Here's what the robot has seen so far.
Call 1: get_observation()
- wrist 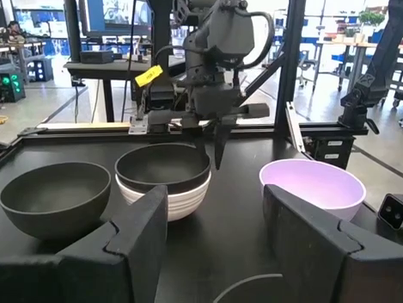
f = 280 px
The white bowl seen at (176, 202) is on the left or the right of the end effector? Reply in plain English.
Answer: Left, I think.
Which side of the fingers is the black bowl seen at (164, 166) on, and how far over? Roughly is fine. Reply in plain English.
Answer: 6 cm left, roughly.
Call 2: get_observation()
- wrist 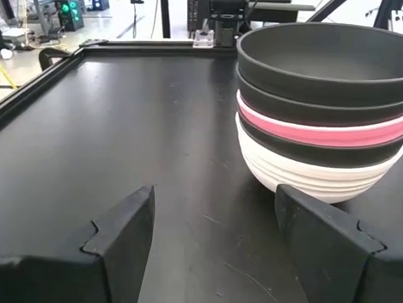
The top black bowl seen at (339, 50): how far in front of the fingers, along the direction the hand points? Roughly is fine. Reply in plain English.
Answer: I'd say 21 cm.
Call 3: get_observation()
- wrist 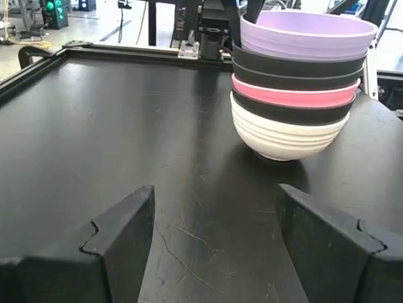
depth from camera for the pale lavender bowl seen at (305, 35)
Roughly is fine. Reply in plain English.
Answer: About 24 cm from the camera.
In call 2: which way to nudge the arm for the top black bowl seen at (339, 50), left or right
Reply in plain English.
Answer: For the top black bowl seen at (339, 50), it's right.
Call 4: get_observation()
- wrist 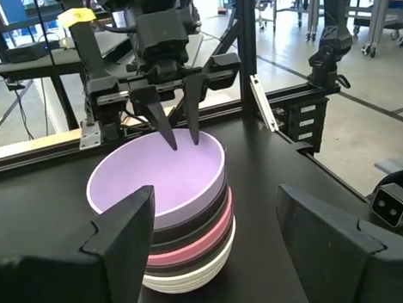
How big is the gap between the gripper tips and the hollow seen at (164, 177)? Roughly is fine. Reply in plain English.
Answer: Around 25 cm to the hollow seen at (164, 177).
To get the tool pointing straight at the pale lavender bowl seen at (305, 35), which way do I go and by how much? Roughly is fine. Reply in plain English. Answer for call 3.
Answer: It needs 9 cm right and 7 cm up.
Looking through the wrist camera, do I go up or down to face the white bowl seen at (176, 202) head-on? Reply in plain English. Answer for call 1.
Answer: Down, toward the white bowl seen at (176, 202).
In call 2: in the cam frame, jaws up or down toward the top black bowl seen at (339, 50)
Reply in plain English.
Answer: Camera frame says up.
